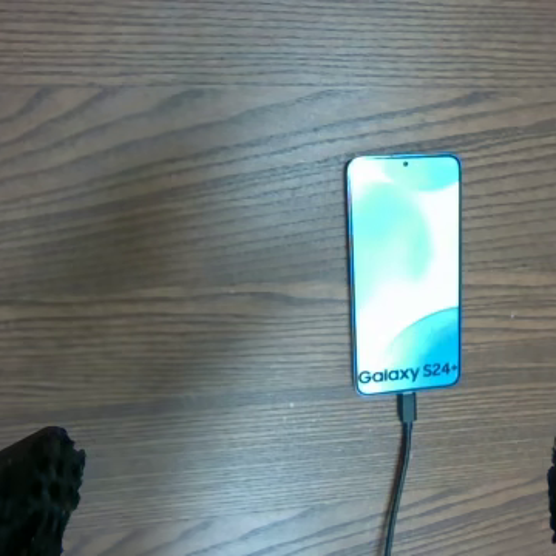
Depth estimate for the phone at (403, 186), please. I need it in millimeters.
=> 319 millimeters
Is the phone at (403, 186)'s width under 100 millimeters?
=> yes
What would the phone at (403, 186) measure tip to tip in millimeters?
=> 157 millimeters
